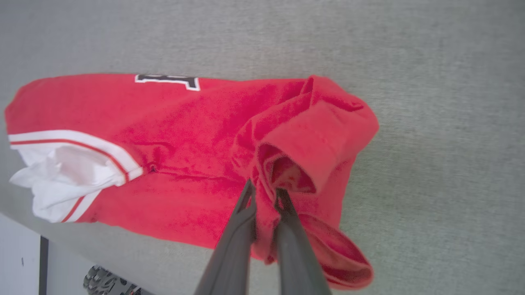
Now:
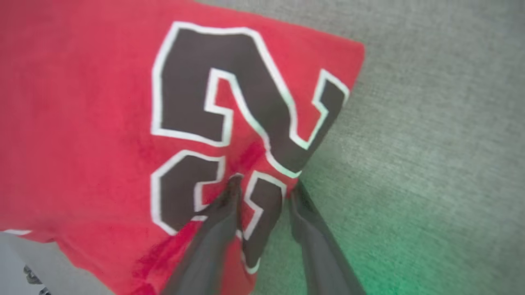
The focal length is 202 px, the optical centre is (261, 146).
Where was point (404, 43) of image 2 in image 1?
[221, 60]
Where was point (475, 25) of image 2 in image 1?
[250, 39]
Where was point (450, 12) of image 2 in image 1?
[239, 37]
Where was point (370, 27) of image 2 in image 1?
[206, 57]
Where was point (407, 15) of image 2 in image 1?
[220, 46]
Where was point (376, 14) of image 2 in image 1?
[208, 50]
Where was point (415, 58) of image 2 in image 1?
[227, 66]
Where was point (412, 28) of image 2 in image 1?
[223, 51]
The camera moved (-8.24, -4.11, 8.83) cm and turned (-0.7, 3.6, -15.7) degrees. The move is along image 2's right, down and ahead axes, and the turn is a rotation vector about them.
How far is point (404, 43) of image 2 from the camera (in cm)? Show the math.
Match in image 1: (221, 60)
Lens distortion: small
Without the rotation = (221, 60) rotated by (0.7, -3.6, 15.7) degrees = (233, 47)
Disparity in x = 233 - 404 = -171 px
Pixels from centre = 233 - 261 = -28 px
Depth = (focal length * move right - pixels from centre * move ahead) / disparity = (202 * (-8.24) - (-28) * 8.83) / (-171) = (-1664.48 - (-247.24)) / (-171) = -1417.24 / (-171) = 8.3 cm
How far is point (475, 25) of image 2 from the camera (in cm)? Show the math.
Match in image 1: (250, 39)
Lens distortion: too large to triangulate
Depth ≈ 7.7 cm
